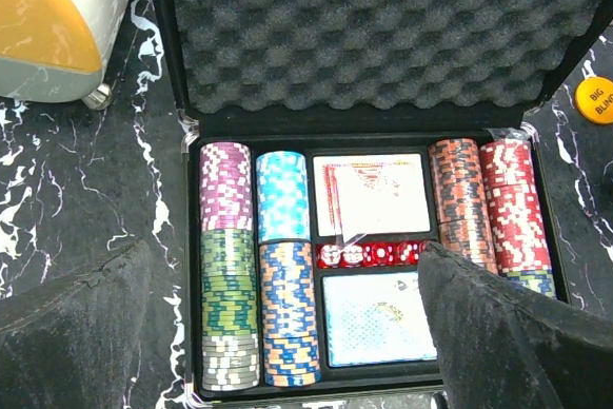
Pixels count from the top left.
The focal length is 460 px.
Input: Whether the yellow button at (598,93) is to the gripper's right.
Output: Yep
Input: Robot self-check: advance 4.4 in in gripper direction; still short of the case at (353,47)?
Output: Yep
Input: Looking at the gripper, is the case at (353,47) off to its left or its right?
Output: Right, no doubt.
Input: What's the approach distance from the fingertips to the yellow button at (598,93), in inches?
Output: Close to 10.8 in.
